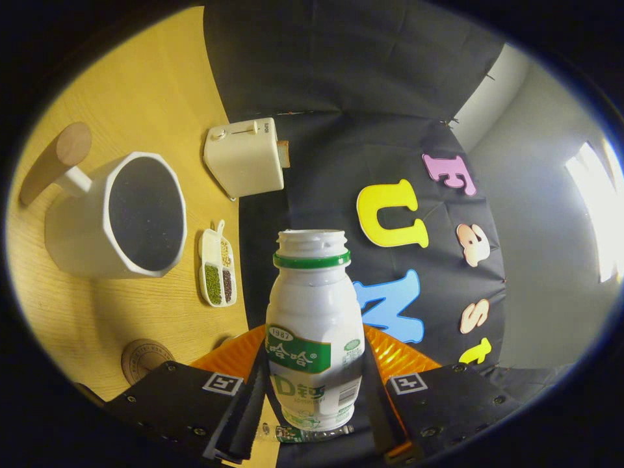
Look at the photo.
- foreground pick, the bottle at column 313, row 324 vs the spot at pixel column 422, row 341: The bottle at column 313, row 324.
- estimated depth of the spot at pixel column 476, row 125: 139.5 cm.
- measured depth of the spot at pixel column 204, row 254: 41.3 cm.
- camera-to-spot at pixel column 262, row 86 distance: 75.5 cm.
